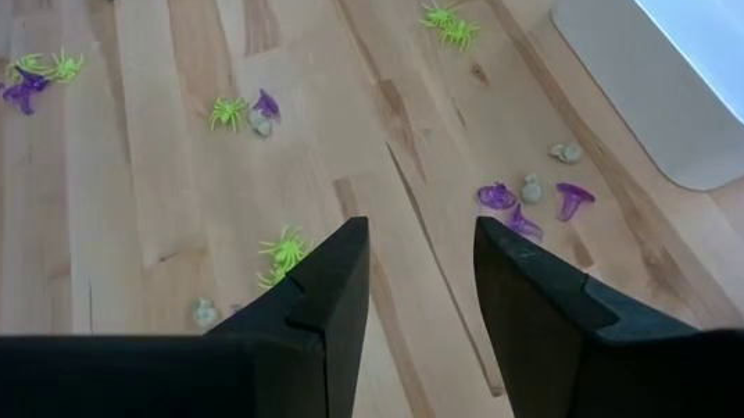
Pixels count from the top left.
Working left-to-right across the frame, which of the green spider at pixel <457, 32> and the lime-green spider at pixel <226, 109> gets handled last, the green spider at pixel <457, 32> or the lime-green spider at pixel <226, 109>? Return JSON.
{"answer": "the green spider"}
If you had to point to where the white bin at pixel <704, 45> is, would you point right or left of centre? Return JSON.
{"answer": "right"}
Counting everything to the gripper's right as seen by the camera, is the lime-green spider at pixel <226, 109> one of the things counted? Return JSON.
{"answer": "no"}
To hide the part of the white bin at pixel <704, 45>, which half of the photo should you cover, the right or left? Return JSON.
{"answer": "right"}
